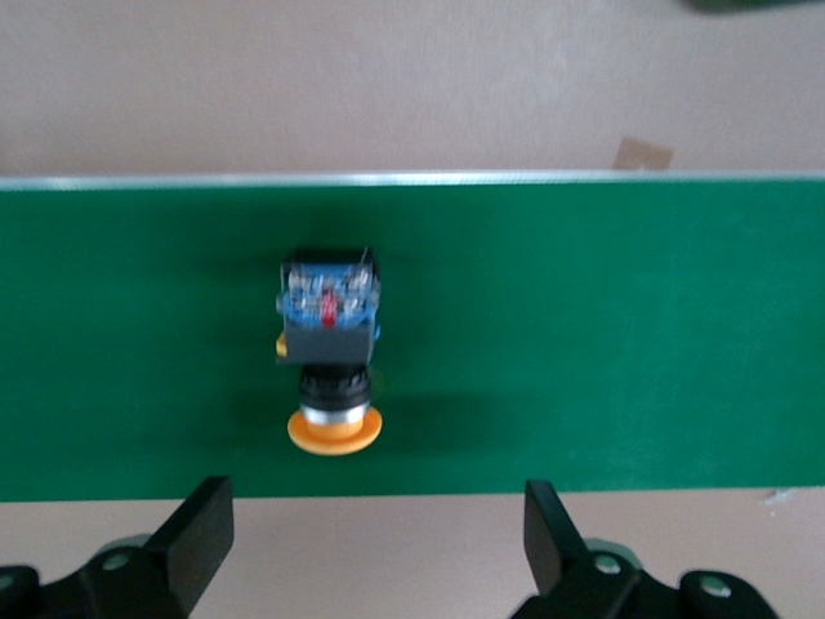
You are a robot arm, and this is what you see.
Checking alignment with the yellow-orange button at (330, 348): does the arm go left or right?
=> left
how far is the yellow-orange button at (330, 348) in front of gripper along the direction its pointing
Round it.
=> around 2 centimeters
